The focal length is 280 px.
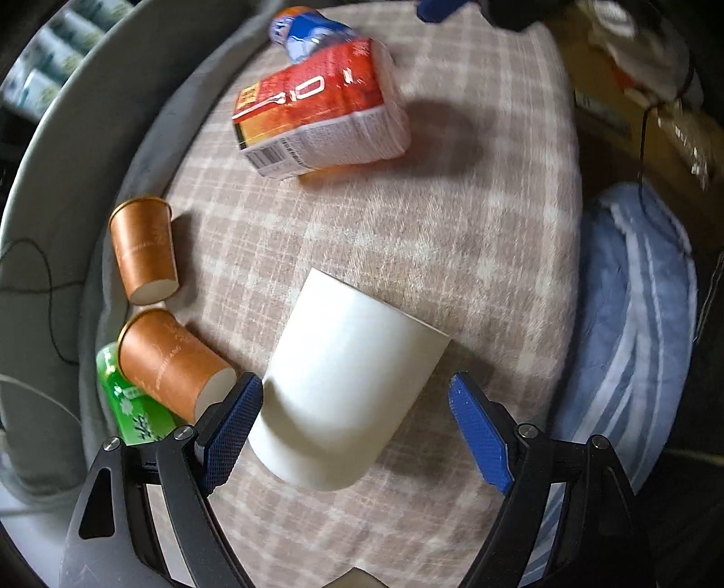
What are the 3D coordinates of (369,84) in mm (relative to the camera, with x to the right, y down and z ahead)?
(6, -107, 107)

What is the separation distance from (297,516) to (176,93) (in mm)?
463

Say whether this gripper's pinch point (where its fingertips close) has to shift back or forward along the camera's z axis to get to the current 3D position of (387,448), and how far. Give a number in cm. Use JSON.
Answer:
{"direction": "forward", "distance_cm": 3.0}

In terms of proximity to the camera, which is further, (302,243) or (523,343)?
(302,243)

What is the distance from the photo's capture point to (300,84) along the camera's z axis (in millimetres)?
116

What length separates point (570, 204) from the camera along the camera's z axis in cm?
14.3

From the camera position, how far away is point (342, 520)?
0.525 feet

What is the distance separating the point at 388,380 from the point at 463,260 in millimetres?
97

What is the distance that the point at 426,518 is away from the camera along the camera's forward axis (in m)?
0.145

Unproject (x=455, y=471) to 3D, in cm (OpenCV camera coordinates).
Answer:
(6.3, 10.9, 14.6)

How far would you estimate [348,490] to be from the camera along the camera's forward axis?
0.163 m

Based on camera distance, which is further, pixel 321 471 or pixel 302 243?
pixel 302 243

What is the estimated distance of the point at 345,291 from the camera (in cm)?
10.1

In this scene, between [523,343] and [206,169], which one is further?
[206,169]

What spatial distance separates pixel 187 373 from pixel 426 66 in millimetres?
318

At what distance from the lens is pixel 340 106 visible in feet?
0.384

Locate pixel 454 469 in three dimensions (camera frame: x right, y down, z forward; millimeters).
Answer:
(62, 108, 146)

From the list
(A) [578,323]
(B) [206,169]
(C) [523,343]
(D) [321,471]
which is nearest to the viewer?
(D) [321,471]

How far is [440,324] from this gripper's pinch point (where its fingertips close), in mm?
62

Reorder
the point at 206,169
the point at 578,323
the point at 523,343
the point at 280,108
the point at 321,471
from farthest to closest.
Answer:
the point at 206,169 → the point at 578,323 → the point at 523,343 → the point at 280,108 → the point at 321,471

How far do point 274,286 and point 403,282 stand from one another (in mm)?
93

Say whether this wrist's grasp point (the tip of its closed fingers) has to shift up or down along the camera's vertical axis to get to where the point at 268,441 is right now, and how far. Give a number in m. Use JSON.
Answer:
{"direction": "down", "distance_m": 0.027}

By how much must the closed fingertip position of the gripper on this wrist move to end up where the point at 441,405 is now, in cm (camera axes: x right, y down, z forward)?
(5.1, 2.8, 2.4)

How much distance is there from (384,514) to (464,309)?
15.2 centimetres

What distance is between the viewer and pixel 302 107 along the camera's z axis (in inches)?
4.81

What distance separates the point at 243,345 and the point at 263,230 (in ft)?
0.298

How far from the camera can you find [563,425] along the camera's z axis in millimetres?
139
